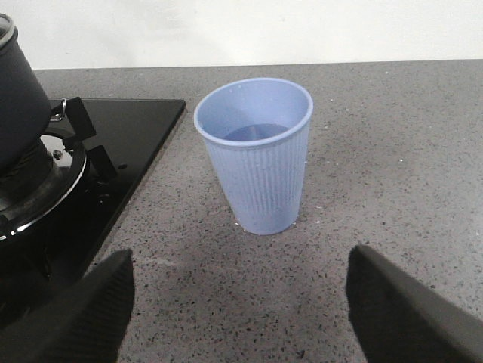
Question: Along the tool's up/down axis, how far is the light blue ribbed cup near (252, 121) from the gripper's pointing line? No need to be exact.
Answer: up 0.01 m

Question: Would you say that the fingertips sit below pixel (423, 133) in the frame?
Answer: yes

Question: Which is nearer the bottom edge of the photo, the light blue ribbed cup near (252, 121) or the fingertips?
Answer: the fingertips

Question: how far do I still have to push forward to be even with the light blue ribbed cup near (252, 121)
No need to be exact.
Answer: about 0.18 m

